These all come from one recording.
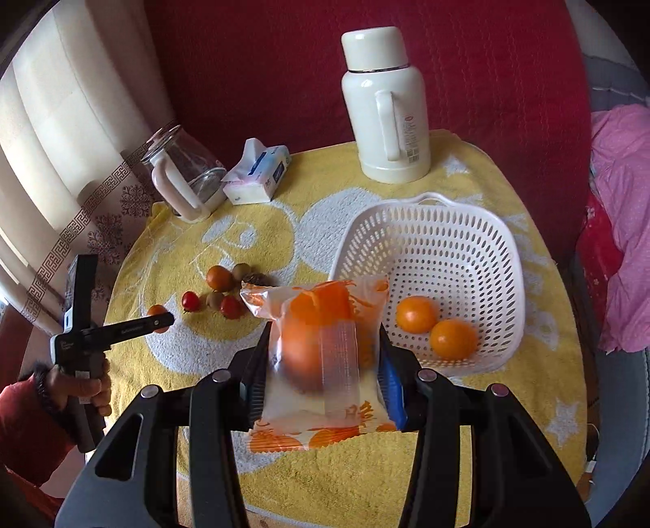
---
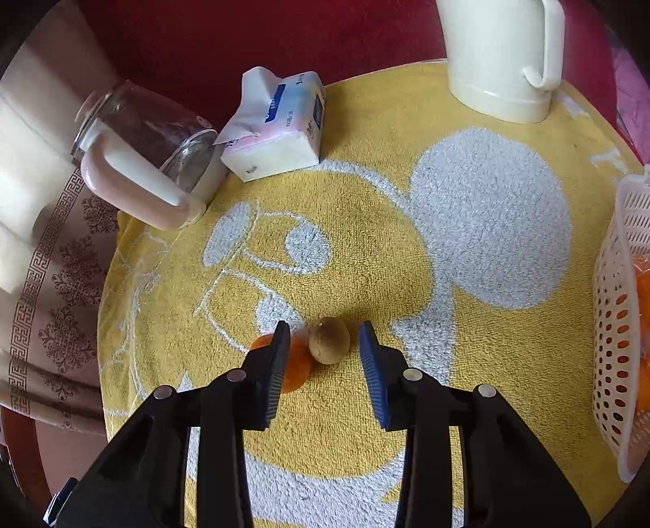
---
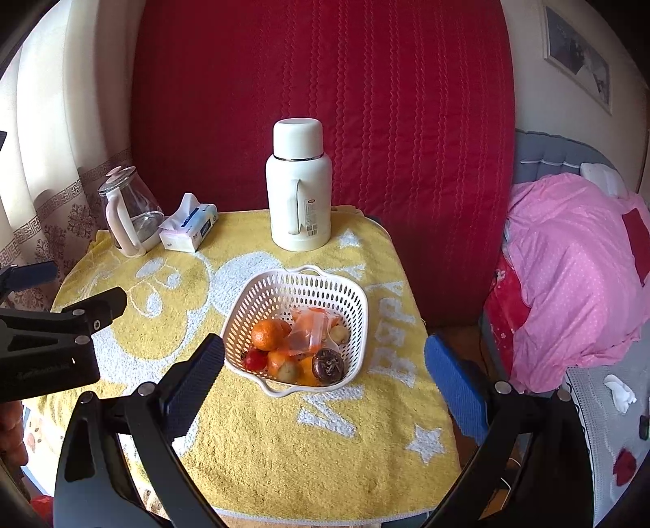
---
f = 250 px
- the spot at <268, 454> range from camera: 0.22 m
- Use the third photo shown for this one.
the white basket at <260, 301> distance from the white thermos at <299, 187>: 0.19 m
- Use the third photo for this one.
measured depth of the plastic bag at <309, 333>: 0.30 m
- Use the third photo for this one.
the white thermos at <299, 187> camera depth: 0.40 m
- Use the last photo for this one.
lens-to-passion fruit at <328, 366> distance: 0.26 m
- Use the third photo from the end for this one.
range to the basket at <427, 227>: 0.25 m
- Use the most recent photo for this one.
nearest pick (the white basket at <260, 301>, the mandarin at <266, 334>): the mandarin
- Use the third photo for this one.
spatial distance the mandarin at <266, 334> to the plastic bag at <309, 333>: 0.05 m
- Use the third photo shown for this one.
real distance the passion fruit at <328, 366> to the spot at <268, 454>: 0.13 m
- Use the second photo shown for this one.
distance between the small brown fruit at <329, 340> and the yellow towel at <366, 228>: 0.08 m
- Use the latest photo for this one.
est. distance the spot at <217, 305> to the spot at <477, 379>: 0.39 m
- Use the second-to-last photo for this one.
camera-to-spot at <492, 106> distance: 0.16 m
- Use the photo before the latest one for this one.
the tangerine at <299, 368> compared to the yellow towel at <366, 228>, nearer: the tangerine
